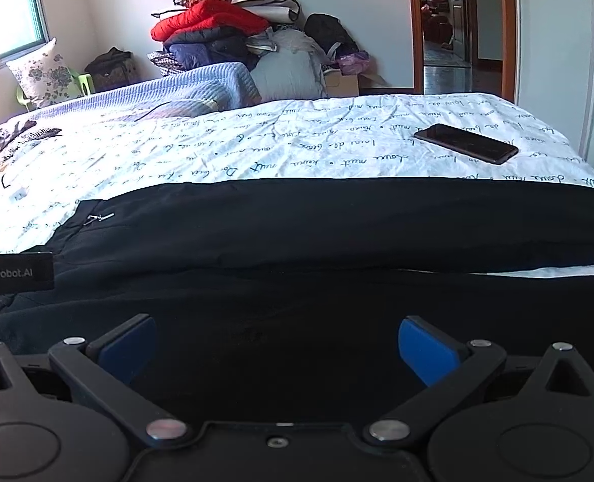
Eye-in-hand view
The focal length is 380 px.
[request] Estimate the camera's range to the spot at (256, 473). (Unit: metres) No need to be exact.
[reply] Maybe 0.05 m.
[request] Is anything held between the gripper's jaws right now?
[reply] No, the jaws are open and empty.
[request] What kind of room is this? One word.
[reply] Bedroom
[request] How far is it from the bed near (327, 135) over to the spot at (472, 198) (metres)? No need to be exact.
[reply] My estimate is 0.30 m.
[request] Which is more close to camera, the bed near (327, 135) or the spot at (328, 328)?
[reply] The spot at (328, 328).
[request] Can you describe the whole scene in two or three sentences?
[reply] Black pants are laid out on a bed with a white sheet printed with handwriting-style text, and a dark phone lies on the sheet behind them. In the background there's a pile of clothes and bedding with a red item on top, a floral cushion on the left and an open doorway on the right. Two gripper jaws with blue pads show at the bottom.
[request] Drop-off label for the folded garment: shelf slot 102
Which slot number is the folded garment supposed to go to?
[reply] Slot 102
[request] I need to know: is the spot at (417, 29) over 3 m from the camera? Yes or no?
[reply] No
